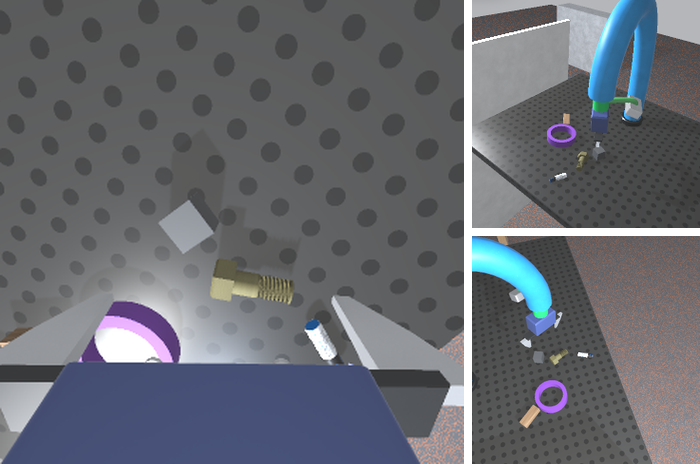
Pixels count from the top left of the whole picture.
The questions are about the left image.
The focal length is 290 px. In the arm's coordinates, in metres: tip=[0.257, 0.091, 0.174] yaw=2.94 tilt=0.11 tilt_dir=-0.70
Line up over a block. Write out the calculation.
Block: pixel (189, 223)
Where the gripper would land: (238, 228)
Error right in the picture ≈ -0.033 m
Error up in the picture ≈ 0.012 m
Picture right, in the arm's axes = (cos(yaw), sin(yaw)) = (cos(2.94), sin(2.94)) = (-0.980, 0.200)
Picture up, in the arm's axes = (-sin(yaw), cos(yaw)) = (-0.200, -0.980)
Move = error right * picture right + error up * picture up = -0.033 * (-0.980, 0.200) + 0.012 * (-0.200, -0.980) = (0.030, -0.018) m
Goal = tip + move = (0.257, 0.091) + (0.030, -0.018) = (0.287, 0.073) m
Length of the move = sqrt(0.030^2 + (-0.018)^2) = 0.035 m
Lined up before the move (within 0.02 m)? 0.035 >= 0.02, so no
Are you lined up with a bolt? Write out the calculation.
Bolt: pixel (247, 284)
Where the gripper would land: (238, 228)
Error right in the picture ≈ 0.010 m
Error up in the picture ≈ -0.037 m
Picture right, in the arm's axes = (cos(yaw), sin(yaw)) = (cos(2.94), sin(2.94)) = (-0.980, 0.200)
Picture up, in the arm's axes = (-sin(yaw), cos(yaw)) = (-0.200, -0.980)
Move = error right * picture right + error up * picture up = 0.010 * (-0.980, 0.200) + (-0.037) * (-0.200, -0.980) = (-0.002, 0.038) m
Goal = tip + move = (0.257, 0.091) + (-0.002, 0.038) = (0.255, 0.129) m
Length of the move = sqrt((-0.002)^2 + 0.038^2) = 0.038 m
Lined up (within 0.02 m)? 0.038 >= 0.02, so no
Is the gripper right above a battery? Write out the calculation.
Battery: pixel (323, 343)
Where the gripper would land: (238, 228)
Error right in the picture ≈ 0.076 m
Error up in the picture ≈ -0.095 m
Picture right, in the arm's axes = (cos(yaw), sin(yaw)) = (cos(2.94), sin(2.94)) = (-0.980, 0.200)
Picture up, in the arm's axes = (-sin(yaw), cos(yaw)) = (-0.200, -0.980)
Move = error right * picture right + error up * picture up = 0.076 * (-0.980, 0.200) + (-0.095) * (-0.200, -0.980) = (-0.055, 0.108) m
Goal = tip + move = (0.257, 0.091) + (-0.055, 0.108) = (0.202, 0.199) m
Length of the move = sqrt((-0.055)^2 + 0.108^2) = 0.121 m
Lined up (within 0.02 m)? 0.121 >= 0.02, so no
